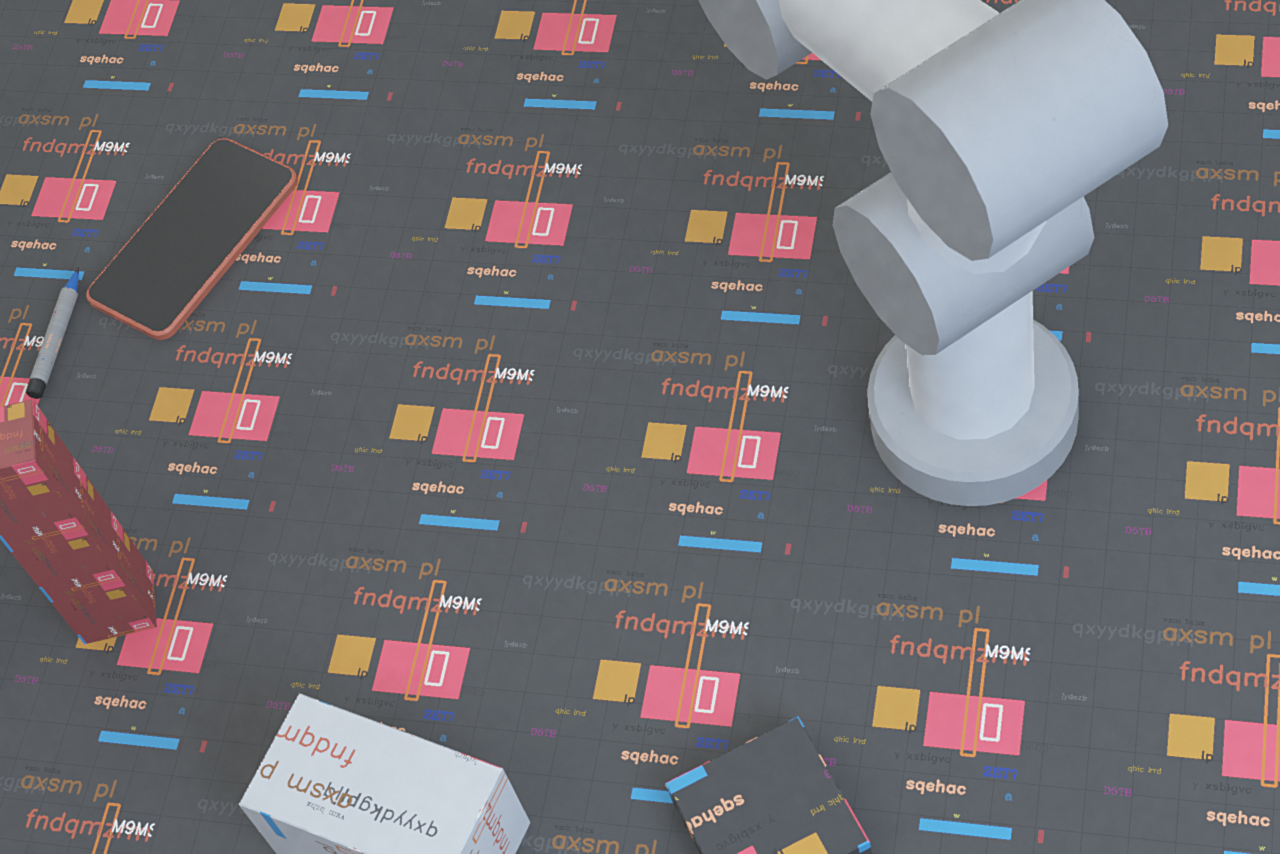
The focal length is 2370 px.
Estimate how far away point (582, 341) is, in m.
1.429
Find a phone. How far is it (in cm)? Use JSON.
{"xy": [192, 238], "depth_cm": 150.6}
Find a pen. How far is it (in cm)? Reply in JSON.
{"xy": [53, 338], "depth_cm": 147.9}
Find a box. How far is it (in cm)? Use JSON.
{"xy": [68, 532], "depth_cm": 127.0}
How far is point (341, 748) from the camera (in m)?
1.227
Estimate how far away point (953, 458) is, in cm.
130.8
